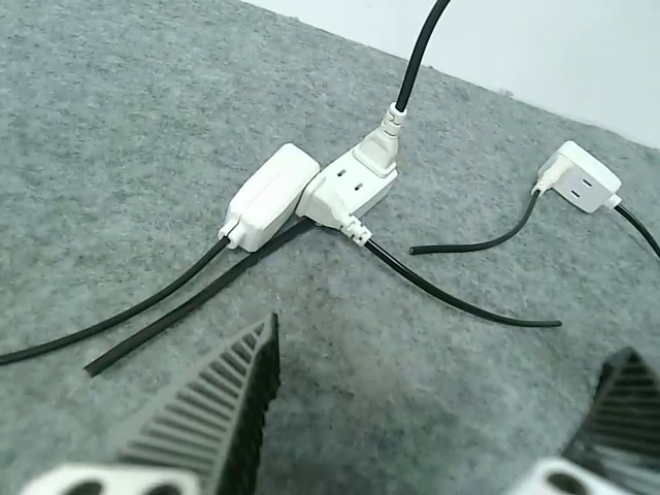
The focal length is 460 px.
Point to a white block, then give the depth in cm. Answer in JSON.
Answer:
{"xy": [269, 197], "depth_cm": 20.5}

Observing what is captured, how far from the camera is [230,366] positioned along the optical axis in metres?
0.099

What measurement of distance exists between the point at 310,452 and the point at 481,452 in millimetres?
75

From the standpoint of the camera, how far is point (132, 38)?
295 mm

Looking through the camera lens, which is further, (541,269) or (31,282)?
(541,269)

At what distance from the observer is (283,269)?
222 mm

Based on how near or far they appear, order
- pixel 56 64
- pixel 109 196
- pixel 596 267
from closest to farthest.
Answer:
pixel 109 196 → pixel 56 64 → pixel 596 267

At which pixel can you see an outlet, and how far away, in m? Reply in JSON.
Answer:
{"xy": [351, 186], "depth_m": 0.244}

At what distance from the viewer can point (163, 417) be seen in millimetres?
85

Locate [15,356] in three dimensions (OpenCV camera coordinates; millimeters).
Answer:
(-107, 36, 159)

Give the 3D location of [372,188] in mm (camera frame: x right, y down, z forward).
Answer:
(24, -33, 250)

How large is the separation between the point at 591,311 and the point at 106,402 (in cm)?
26.2

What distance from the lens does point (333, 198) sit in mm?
223

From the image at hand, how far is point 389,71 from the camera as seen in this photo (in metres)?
0.381

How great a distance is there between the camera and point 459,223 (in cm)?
28.8

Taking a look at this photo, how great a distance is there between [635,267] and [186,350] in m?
0.305

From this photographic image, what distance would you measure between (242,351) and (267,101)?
0.758 ft

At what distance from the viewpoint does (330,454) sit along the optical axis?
176 mm

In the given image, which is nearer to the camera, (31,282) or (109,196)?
(31,282)
